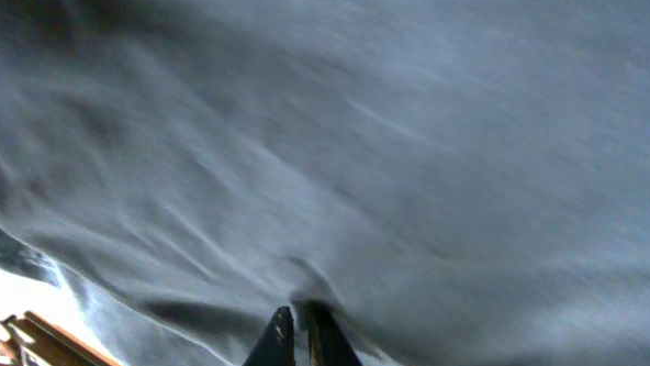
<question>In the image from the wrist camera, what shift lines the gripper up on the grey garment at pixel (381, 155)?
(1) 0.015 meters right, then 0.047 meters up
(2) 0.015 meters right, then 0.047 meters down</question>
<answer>1</answer>
